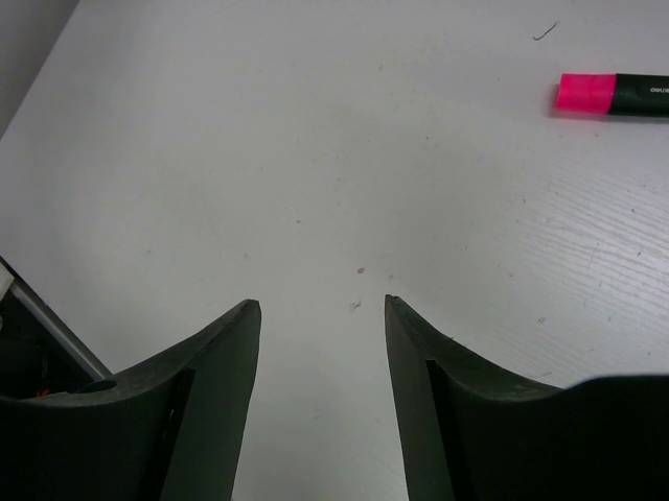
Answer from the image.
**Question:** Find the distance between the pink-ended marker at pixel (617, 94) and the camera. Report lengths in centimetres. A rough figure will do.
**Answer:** about 26 cm

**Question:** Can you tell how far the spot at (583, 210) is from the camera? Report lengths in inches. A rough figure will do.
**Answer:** about 11 in

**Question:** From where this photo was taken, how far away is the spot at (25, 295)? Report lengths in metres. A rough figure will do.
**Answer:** about 0.45 m

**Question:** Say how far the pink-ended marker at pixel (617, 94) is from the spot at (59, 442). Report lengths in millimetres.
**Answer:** about 325 mm

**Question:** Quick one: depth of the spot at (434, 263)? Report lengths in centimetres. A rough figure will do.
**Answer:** about 30 cm

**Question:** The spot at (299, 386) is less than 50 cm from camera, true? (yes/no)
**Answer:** yes

